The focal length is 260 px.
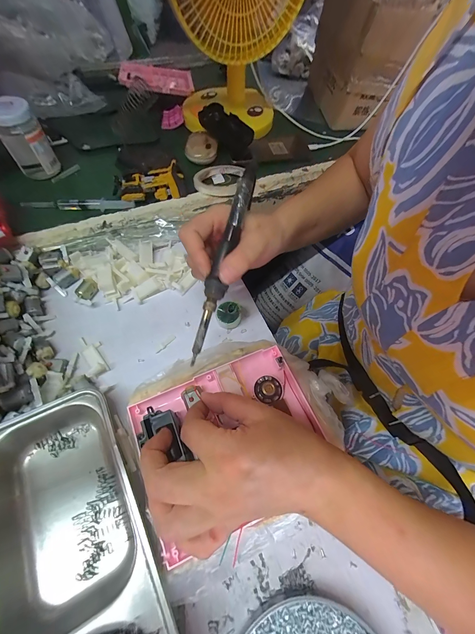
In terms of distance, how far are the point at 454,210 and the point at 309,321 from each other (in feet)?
0.91

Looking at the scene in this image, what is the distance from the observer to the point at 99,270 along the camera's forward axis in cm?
34.3

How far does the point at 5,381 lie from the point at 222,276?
23.4 centimetres

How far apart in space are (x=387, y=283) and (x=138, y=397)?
0.25 metres

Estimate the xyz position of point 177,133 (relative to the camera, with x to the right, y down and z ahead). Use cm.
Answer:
(-12.8, -38.4, 55.3)

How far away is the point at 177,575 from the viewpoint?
0.19 meters

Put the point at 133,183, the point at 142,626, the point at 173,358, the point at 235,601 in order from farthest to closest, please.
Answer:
the point at 133,183
the point at 173,358
the point at 235,601
the point at 142,626

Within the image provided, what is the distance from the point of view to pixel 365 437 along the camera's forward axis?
0.31 metres

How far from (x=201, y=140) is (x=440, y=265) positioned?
0.48 m

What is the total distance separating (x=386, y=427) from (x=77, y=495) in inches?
13.41

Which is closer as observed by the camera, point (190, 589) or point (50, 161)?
point (190, 589)

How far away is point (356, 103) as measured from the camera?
0.54 metres

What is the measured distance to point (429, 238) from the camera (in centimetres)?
18.0

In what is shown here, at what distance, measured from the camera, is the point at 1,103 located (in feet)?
1.25

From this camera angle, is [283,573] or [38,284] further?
[38,284]

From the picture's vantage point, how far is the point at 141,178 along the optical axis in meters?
0.43

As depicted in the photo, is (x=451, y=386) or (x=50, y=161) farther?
(x=50, y=161)

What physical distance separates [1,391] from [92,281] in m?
0.16

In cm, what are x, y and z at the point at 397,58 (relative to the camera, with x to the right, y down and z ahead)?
(29.0, -46.6, 48.9)

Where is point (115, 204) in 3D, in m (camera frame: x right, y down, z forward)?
(-0.198, -0.180, 0.418)

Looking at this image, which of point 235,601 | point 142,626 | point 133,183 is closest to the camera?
point 142,626

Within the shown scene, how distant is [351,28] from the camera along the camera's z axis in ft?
1.54

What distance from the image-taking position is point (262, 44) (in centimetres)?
44.8
